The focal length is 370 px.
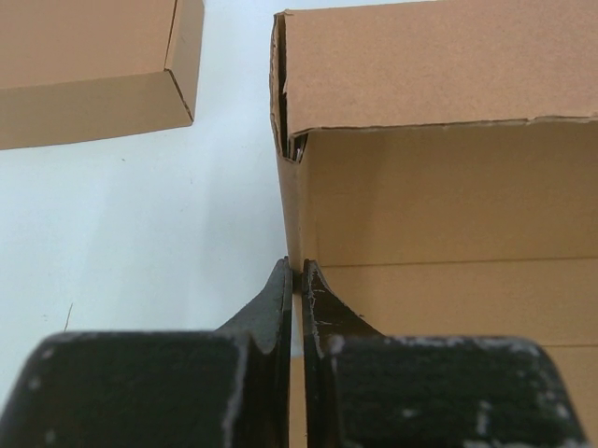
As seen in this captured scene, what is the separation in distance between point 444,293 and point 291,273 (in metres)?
0.155

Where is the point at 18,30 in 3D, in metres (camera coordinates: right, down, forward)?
(-0.251, -0.174, 0.321)

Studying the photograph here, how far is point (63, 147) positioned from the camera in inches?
13.26

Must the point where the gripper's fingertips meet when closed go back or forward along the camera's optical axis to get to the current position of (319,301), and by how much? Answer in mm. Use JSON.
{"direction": "back", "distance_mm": 50}

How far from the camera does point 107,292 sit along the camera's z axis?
267 mm

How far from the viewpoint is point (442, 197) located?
0.199 metres

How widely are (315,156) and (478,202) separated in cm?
9.9

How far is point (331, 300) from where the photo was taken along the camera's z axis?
10.1 cm

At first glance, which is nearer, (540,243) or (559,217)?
(559,217)

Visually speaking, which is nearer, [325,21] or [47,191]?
[325,21]

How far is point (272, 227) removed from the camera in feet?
0.929

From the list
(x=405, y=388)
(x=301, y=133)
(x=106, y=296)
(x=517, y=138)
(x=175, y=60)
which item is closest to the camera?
(x=405, y=388)

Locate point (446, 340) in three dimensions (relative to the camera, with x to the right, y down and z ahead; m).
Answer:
(0.014, 0.011, 0.034)

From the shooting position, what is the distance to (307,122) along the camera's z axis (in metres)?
0.099

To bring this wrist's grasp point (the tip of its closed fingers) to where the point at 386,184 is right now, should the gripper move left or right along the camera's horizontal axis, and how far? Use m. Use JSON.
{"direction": "right", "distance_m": 0.046}

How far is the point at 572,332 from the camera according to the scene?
0.227 m

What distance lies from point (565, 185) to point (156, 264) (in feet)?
0.879

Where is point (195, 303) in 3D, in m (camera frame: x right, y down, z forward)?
(-0.076, 0.055, 0.259)

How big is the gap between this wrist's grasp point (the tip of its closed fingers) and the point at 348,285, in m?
0.108

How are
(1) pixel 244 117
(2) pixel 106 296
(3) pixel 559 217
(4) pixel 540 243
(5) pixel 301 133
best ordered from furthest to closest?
1. (1) pixel 244 117
2. (2) pixel 106 296
3. (4) pixel 540 243
4. (3) pixel 559 217
5. (5) pixel 301 133

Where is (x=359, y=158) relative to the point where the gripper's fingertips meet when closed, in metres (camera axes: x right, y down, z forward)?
(0.029, -0.051, 0.026)

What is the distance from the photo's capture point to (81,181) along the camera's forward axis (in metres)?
0.317

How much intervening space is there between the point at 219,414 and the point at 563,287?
280mm

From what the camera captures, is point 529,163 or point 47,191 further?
point 47,191

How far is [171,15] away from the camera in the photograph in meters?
0.321

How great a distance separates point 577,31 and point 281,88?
94 mm

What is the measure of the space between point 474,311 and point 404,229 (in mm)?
75
